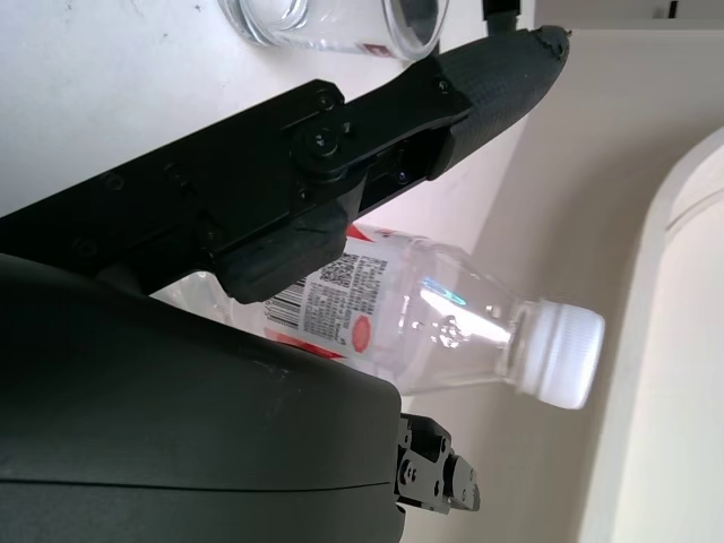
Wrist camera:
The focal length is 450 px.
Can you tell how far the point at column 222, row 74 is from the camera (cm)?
approximately 18.9 cm
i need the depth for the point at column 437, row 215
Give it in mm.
approximately 543 mm
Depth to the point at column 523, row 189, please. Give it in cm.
approximately 84.2 cm
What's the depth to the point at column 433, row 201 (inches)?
approximately 20.3 in
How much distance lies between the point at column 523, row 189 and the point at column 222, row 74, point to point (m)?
approximately 0.745 m
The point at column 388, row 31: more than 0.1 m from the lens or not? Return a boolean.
true
